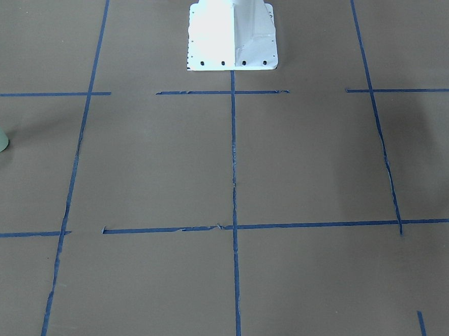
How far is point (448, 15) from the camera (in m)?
1.176
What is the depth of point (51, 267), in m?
0.780
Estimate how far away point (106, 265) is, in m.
0.785
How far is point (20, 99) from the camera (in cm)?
96.0
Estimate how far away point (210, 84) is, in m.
1.003
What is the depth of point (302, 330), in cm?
74.8
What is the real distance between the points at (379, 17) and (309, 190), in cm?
66.7
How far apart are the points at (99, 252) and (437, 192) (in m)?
0.827
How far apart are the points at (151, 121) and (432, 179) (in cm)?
75.7
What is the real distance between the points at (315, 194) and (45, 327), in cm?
66.0
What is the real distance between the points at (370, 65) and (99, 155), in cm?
81.3
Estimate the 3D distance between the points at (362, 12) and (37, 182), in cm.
107.9
